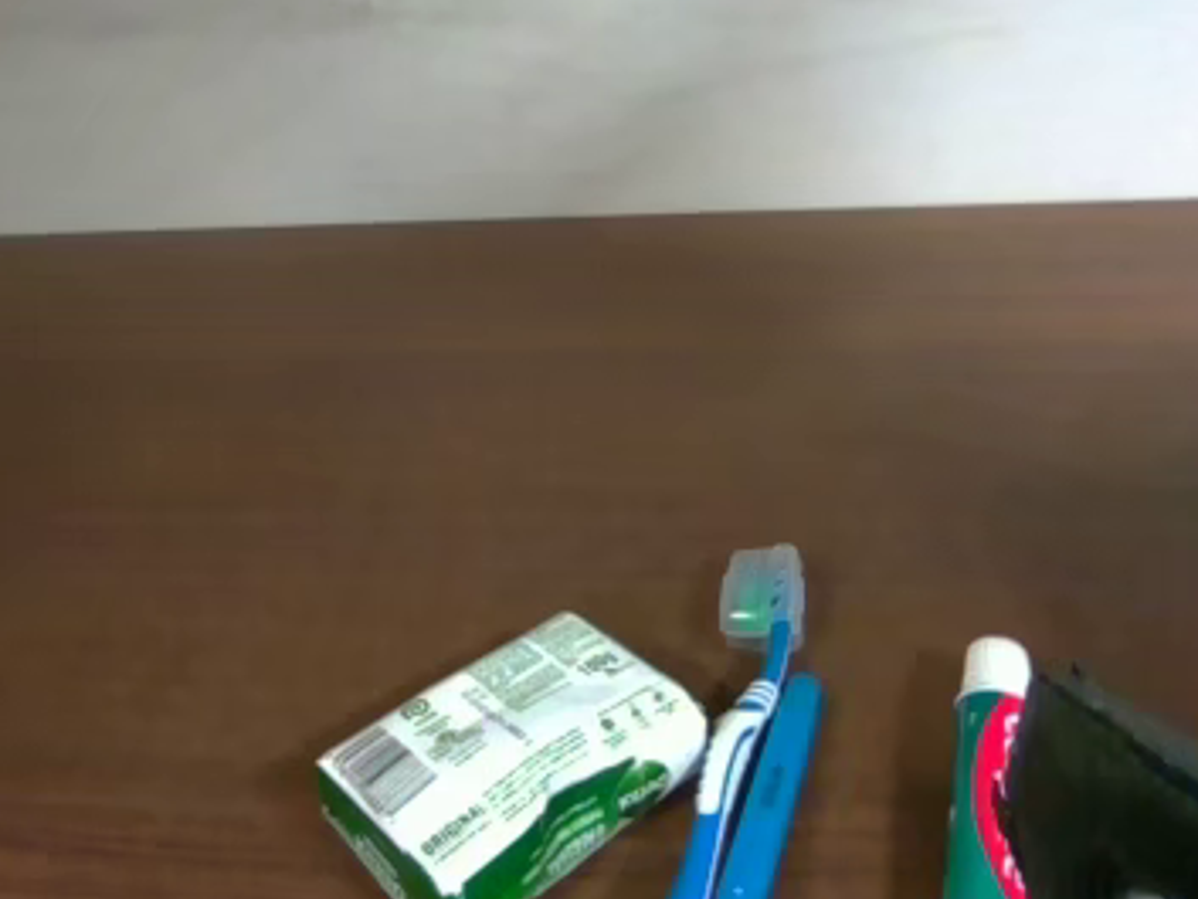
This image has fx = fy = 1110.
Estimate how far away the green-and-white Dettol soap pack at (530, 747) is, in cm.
27.5
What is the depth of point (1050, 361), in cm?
45.6
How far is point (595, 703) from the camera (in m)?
0.277
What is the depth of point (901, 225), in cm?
58.5
